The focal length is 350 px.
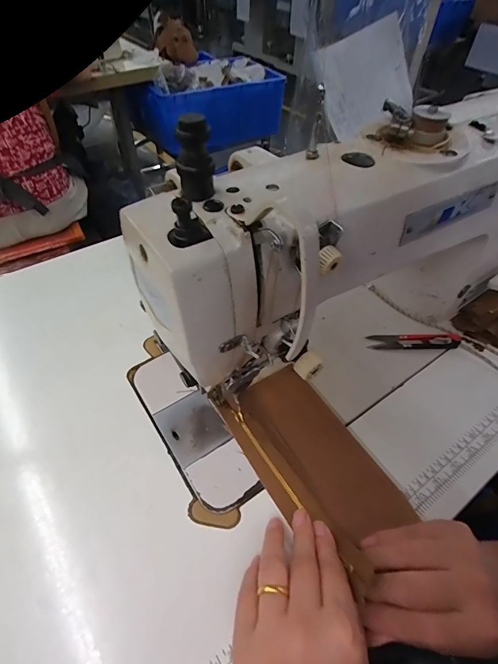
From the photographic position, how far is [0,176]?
31.44 inches

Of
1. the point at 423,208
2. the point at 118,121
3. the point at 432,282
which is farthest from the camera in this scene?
the point at 118,121

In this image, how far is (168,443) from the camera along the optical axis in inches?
13.11

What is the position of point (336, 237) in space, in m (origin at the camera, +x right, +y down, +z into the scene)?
(0.049, -0.052, 0.195)

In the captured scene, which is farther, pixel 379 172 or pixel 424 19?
pixel 424 19

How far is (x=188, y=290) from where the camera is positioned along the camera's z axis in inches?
6.98

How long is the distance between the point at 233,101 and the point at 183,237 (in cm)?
133.2

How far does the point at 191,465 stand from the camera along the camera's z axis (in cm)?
32.1

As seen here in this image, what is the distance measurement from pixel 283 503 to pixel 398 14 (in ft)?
2.244

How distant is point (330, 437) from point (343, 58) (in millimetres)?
562

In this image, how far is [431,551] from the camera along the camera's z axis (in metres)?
0.246

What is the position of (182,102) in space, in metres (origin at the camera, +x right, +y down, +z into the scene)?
(-0.216, -0.748, 1.136)

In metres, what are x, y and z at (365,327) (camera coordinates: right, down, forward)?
(0.145, -0.006, 0.434)

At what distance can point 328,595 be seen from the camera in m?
0.219

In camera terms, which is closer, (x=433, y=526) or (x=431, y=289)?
(x=433, y=526)

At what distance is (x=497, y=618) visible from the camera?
0.215 meters

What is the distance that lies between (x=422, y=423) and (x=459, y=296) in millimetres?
155

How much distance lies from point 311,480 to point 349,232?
0.717 feet

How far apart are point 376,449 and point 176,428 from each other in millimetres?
195

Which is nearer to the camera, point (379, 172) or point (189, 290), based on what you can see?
point (189, 290)

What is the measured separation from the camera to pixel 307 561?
0.242 meters

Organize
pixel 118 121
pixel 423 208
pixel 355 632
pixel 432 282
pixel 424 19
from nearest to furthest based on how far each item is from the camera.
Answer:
pixel 355 632
pixel 423 208
pixel 432 282
pixel 424 19
pixel 118 121

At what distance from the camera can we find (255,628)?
213 mm
